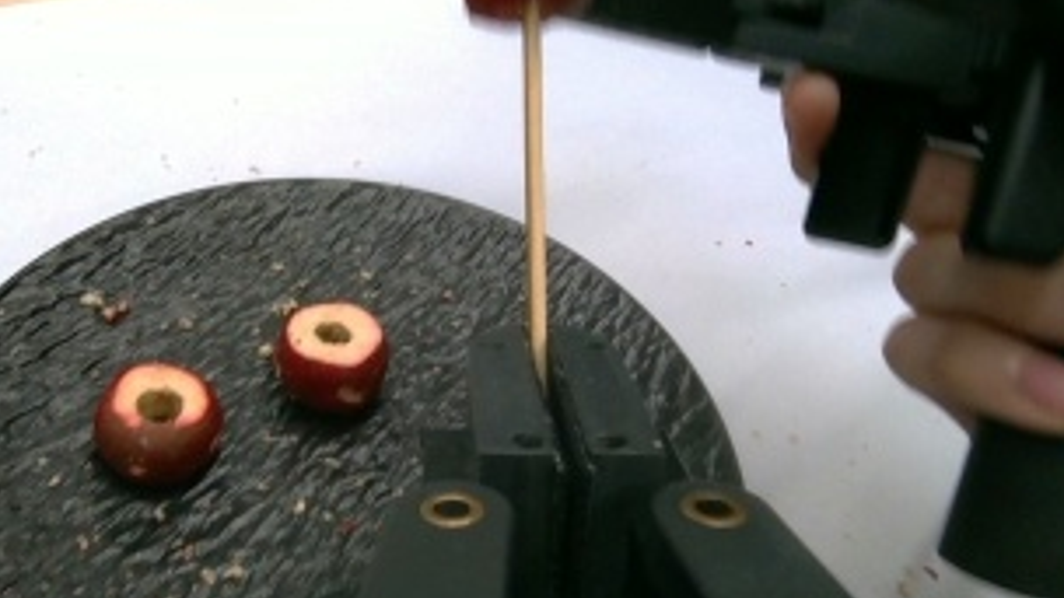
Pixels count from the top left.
The cored red fruit @ x=159, y=414: how wide, in centimeters?
=> 2.9 centimetres
need distance the cored red fruit @ x=159, y=414 to the black slate plate @ x=40, y=564
(in centimeters)
=> 4.2 centimetres
